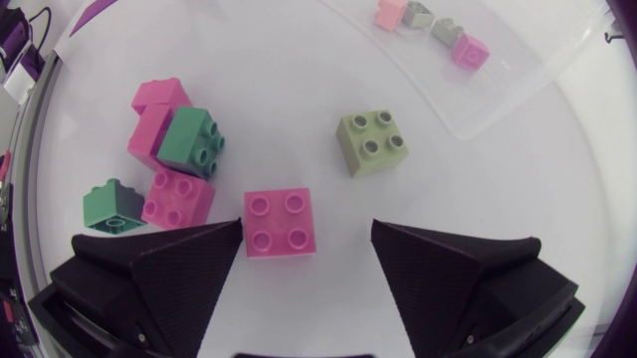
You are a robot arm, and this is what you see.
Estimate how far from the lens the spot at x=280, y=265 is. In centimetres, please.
The camera is 11.0 centimetres from the spot at x=280, y=265.
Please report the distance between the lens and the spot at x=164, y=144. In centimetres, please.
The depth is 9.7 centimetres.
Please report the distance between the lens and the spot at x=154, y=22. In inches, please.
Around 7.5 inches.
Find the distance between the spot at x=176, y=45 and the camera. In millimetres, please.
170 millimetres, roughly.
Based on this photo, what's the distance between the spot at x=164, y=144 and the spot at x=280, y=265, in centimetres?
Around 8.6 centimetres, point to point.
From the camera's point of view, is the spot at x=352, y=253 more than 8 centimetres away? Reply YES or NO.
YES
